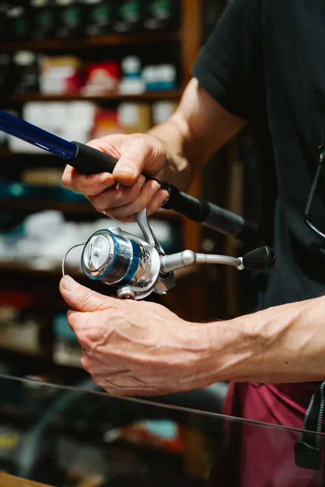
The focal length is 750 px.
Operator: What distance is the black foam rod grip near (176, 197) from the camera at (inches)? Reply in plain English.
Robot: The black foam rod grip near (176, 197) appears at a camera distance of 35.3 inches.
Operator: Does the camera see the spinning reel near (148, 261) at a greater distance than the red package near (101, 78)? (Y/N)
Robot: N
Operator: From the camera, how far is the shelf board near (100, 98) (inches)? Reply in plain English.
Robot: Measured from the camera, the shelf board near (100, 98) is 65.0 inches away.
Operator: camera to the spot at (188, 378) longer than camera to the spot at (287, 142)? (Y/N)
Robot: N
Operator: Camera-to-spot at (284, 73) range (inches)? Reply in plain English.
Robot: Judging by eye, the spot at (284, 73) is 35.6 inches from the camera.
